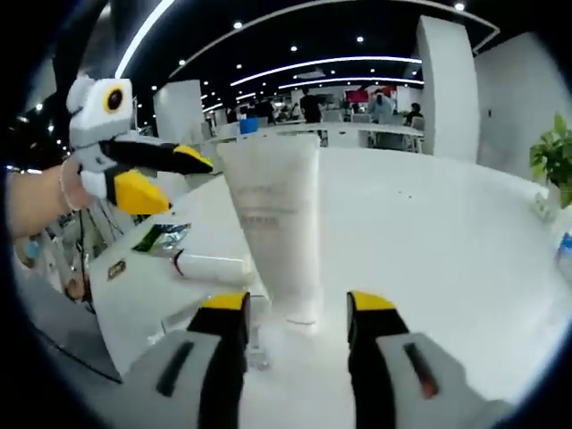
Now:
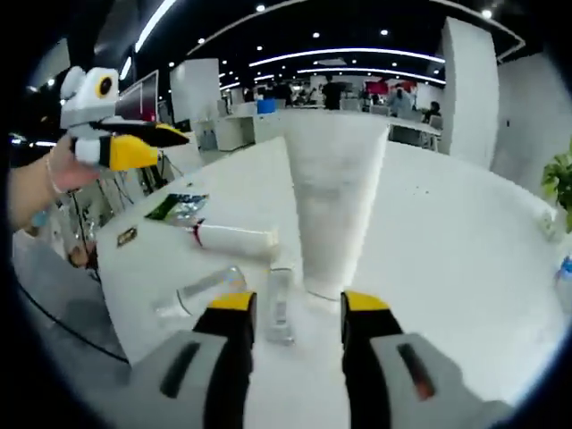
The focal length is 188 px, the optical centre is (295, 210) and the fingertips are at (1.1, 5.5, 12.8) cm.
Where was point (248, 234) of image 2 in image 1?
[226, 262]
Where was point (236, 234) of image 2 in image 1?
[214, 263]
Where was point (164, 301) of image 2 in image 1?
[151, 330]
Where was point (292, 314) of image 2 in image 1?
[267, 339]
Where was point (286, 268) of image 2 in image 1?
[260, 295]
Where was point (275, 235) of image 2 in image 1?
[248, 264]
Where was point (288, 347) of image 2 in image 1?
[263, 371]
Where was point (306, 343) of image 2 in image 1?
[282, 366]
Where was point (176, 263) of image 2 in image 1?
[160, 293]
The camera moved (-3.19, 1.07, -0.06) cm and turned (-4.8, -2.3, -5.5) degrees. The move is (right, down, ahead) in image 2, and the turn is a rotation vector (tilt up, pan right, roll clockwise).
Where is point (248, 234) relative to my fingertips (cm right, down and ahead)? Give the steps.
Same point in image 1: (226, 262)
Lens distortion: too large to triangulate
Estimated depth ~ 24.3 cm
Right of the camera ~ -6.2 cm
Down from the camera ~ 3.3 cm
From the fingertips = (right, down, depth) - fingertips = (-6.2, 3.3, 24.3) - (1.1, 5.5, 12.8) = (-7.3, -2.2, 11.5) cm
Between the fingers? no
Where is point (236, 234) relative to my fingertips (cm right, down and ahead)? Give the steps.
Same point in image 1: (214, 263)
Lens distortion: too large to triangulate
Estimated depth ~ 24.5 cm
Right of the camera ~ -8.1 cm
Down from the camera ~ 3.4 cm
From the fingertips = (right, down, depth) - fingertips = (-8.1, 3.4, 24.5) - (1.1, 5.5, 12.8) = (-9.2, -2.1, 11.7) cm
Between the fingers? no
